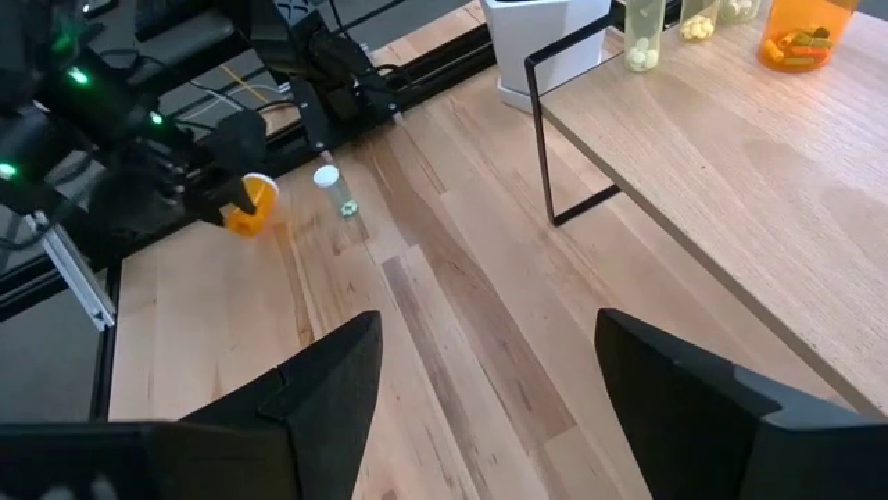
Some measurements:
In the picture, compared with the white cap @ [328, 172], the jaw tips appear lower.
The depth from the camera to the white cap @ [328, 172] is 479 mm.
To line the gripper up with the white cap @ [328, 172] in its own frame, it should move 144 mm left and 36 mm down.
